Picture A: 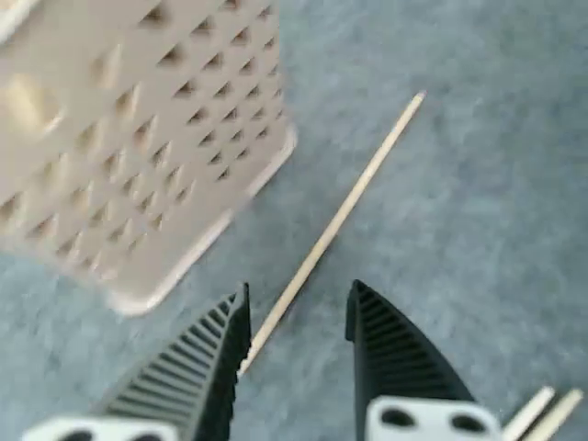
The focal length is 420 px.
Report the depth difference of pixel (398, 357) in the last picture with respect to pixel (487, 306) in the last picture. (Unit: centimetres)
-9.4 cm
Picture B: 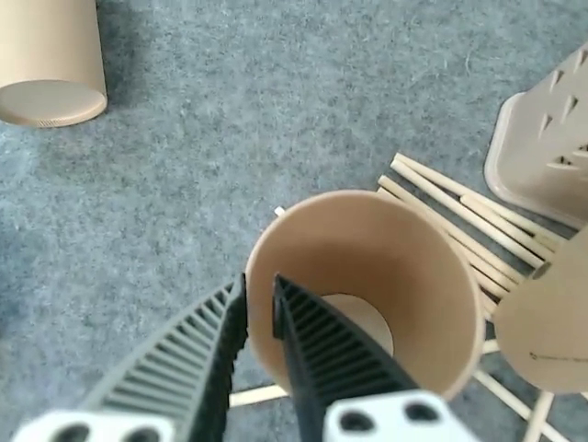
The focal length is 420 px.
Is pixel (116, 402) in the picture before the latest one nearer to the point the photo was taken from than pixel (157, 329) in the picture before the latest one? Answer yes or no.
yes
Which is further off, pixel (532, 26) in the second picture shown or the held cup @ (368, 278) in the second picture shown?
pixel (532, 26) in the second picture shown
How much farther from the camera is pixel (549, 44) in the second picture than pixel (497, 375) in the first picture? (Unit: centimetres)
8.4 cm
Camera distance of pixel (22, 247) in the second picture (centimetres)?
21.1 cm
